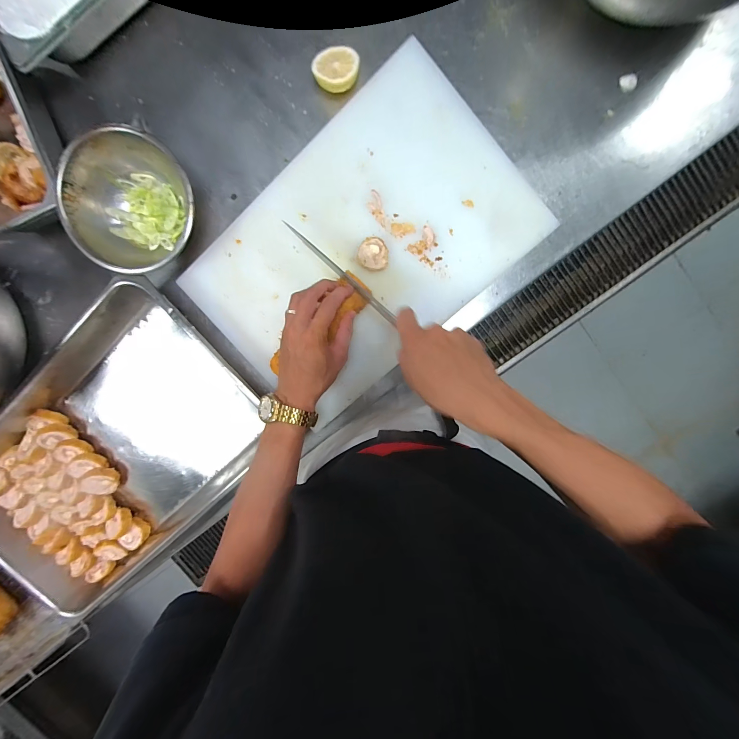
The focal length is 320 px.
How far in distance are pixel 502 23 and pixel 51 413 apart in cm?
89.5

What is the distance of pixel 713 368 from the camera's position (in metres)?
1.284

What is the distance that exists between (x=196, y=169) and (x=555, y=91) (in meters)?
0.507

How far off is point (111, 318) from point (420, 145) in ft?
1.655

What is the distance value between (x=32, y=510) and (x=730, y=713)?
893mm

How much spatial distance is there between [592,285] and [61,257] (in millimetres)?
1645

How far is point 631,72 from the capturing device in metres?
0.410

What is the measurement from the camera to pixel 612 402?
140.7cm

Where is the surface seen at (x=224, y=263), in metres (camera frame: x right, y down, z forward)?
(-0.215, -0.157, 0.470)

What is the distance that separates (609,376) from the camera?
1356mm

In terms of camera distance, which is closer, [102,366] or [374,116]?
[374,116]

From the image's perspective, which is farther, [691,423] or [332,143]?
[691,423]

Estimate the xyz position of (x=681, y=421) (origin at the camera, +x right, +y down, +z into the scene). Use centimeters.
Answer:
(132.0, 22.0, 134.2)

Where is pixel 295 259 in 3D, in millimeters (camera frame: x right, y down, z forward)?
(-107, -160, 460)

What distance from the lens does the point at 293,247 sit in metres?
0.458

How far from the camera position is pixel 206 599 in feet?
0.931

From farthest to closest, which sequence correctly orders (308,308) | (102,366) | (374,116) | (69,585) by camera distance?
(69,585), (102,366), (374,116), (308,308)

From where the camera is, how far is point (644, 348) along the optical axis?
1.316 m

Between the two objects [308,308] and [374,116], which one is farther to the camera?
[374,116]

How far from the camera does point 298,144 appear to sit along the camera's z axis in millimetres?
455

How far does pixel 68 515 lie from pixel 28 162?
1.862 feet

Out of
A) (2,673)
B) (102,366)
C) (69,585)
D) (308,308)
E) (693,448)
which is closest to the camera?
(308,308)

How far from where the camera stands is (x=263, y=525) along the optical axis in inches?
13.75
